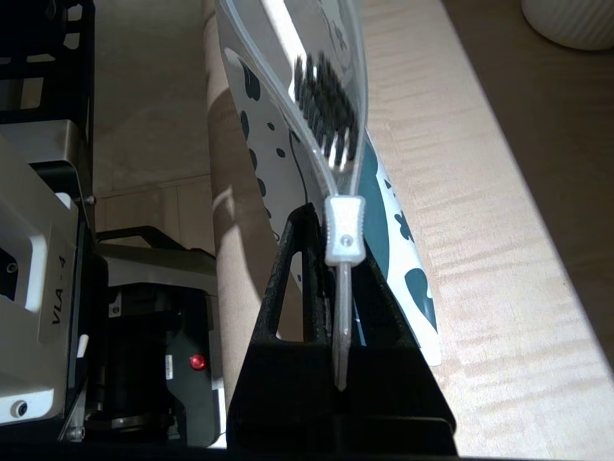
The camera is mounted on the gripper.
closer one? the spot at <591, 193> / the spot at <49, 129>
the spot at <591, 193>

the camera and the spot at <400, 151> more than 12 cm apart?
yes

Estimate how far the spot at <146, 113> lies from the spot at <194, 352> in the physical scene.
approximately 73.7 cm

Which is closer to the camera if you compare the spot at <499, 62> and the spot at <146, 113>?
the spot at <499, 62>

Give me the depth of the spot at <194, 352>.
approximately 72.0 cm

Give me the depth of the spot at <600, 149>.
approximately 29.2 cm

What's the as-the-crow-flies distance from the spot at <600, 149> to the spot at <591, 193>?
approximately 3.9 cm

